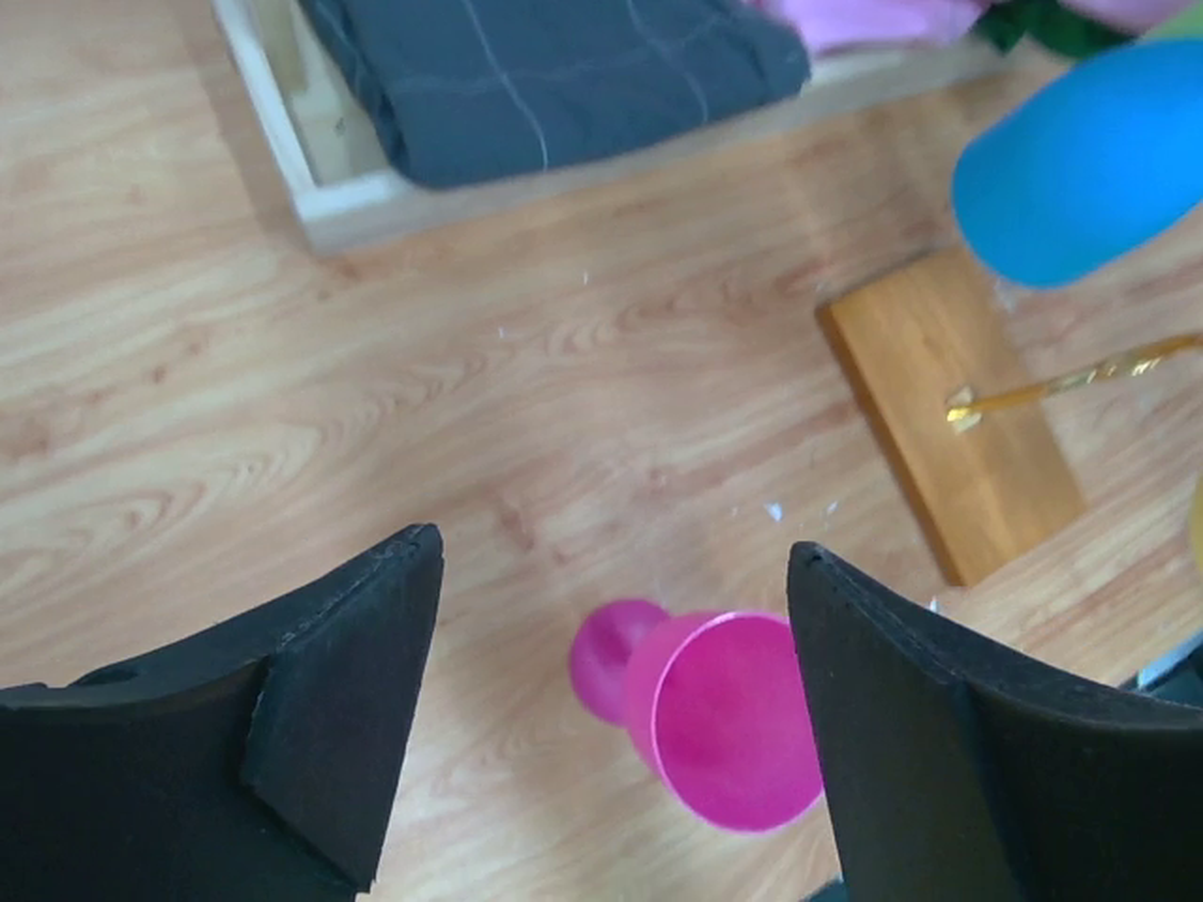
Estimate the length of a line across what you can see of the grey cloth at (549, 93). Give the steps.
Physical size ≈ 24.7 cm
Edge pixels: (356, 93), (792, 93)
Size in the image = 792 − 356 = 436 px
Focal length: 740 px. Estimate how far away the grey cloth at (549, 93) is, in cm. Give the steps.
Depth = focal length × physical size ÷ size in the image = 740 × 24.7 ÷ 436 = 41.9 cm
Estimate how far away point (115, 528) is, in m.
0.380
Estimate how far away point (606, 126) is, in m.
0.392
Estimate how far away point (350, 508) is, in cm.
41.1
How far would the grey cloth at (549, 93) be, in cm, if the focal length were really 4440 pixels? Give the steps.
Depth = focal length × physical size ÷ size in the image = 4440 × 24.7 ÷ 436 = 251.5 cm
